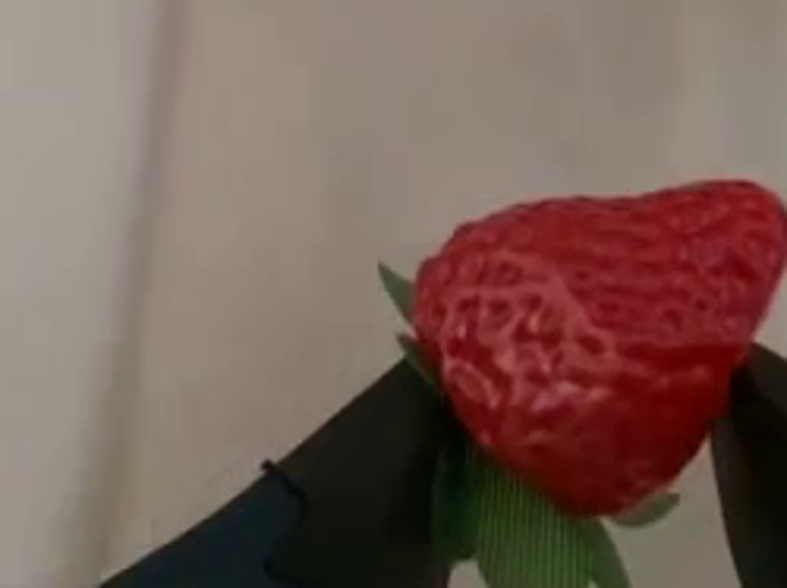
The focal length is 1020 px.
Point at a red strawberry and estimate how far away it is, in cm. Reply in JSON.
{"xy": [593, 297], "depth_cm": 8.9}
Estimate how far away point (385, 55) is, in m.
0.186
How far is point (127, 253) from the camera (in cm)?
18.4
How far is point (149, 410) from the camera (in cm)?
17.8
